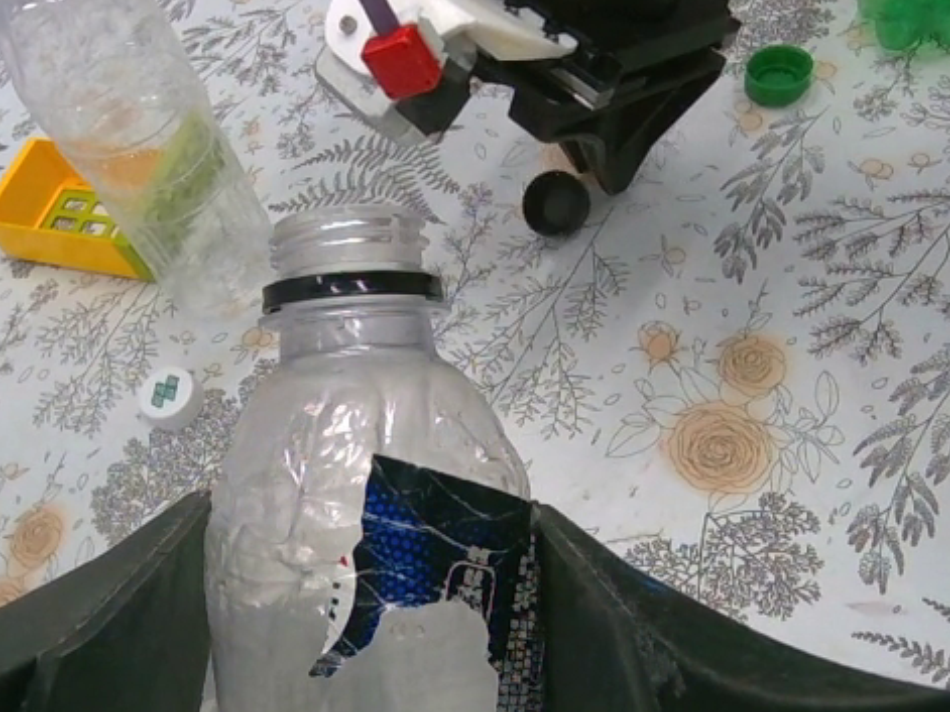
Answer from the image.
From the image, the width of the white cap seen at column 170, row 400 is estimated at 3.0 centimeters.
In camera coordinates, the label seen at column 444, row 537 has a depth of 10.8 centimeters.
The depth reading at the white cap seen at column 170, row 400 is 37.8 centimeters.
